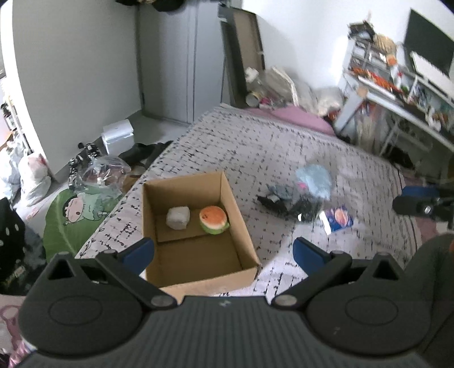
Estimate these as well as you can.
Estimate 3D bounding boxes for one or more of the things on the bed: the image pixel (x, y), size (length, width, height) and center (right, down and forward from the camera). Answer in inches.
blue and white packet: [334, 220]; [3.1, 1.9, 1.2]; [9.5, 3.2, 16.3] in

